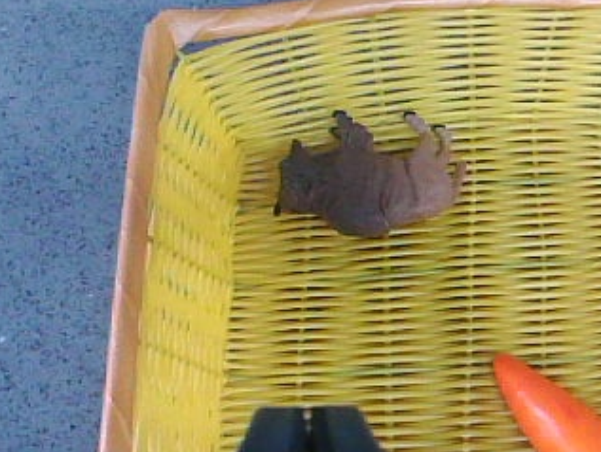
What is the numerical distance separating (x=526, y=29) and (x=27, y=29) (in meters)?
0.273

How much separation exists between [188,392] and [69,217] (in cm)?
13.0

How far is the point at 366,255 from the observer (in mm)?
443

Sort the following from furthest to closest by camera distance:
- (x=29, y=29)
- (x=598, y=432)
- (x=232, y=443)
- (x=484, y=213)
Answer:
1. (x=29, y=29)
2. (x=484, y=213)
3. (x=232, y=443)
4. (x=598, y=432)

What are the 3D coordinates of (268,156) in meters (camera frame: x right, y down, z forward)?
(-0.016, -0.034, 0.466)

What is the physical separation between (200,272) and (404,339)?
0.098 meters

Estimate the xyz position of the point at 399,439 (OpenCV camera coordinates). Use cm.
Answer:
(4.3, 9.3, 40.6)

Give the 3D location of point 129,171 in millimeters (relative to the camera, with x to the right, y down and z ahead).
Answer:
(-73, -23, 402)

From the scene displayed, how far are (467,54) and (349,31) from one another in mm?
58

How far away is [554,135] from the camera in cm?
46.3

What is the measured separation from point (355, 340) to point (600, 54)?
0.584 ft

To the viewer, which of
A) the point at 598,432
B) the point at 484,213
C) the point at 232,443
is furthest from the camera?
the point at 484,213

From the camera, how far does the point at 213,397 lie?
16.17 inches

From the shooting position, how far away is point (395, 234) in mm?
446

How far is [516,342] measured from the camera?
0.421 m

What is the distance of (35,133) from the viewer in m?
0.497

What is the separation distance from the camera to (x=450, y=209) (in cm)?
44.8

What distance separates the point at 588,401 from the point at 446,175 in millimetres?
121

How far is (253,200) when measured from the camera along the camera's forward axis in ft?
1.503

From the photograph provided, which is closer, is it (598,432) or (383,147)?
(598,432)

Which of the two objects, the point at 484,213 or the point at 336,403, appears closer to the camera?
the point at 336,403

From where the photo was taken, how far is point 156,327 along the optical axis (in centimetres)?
37.8
